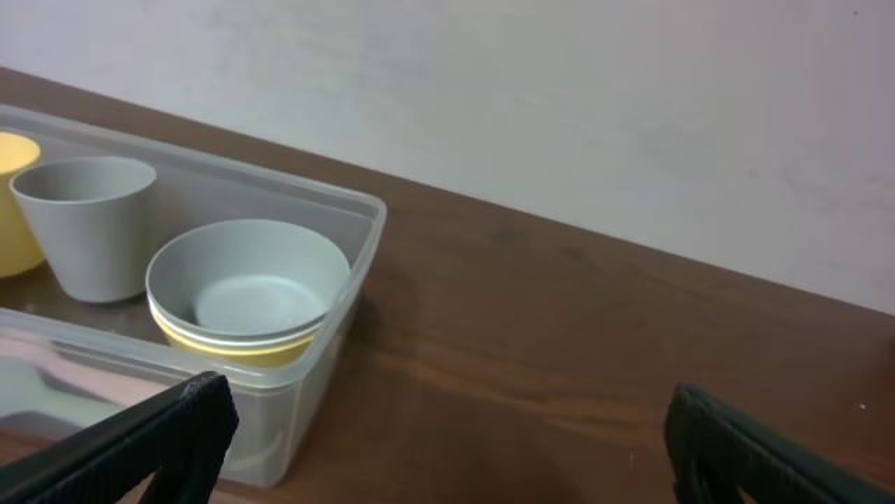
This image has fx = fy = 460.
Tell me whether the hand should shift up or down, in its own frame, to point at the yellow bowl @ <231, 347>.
down
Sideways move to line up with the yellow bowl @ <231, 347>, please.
11.3 cm left
